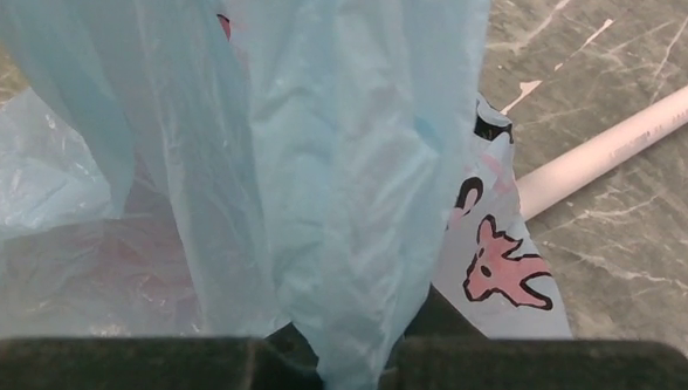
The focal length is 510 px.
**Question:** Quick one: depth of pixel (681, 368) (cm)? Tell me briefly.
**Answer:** The scene depth at pixel (681, 368) is 3.1 cm.

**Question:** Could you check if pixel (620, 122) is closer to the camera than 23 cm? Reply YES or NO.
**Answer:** NO

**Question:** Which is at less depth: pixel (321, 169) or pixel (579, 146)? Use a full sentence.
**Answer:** Comparing how far pixel (321, 169) and pixel (579, 146) are from the camera, the nearer is pixel (321, 169).

